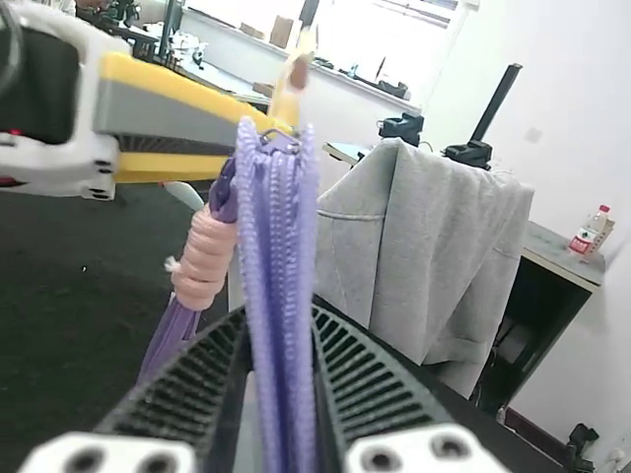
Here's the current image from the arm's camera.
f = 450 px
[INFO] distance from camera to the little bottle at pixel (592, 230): 1.42 metres
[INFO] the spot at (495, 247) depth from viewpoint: 0.73 metres
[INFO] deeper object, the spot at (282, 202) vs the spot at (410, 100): the spot at (410, 100)
